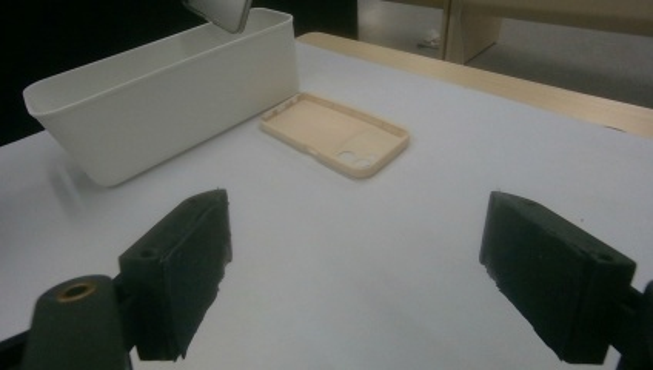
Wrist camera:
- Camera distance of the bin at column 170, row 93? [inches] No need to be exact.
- Approximately 13 in
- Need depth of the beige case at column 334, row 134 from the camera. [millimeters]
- Approximately 369 mm
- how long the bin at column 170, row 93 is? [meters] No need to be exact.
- Approximately 0.26 m
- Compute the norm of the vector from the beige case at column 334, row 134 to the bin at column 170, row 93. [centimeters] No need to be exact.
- Approximately 17 cm
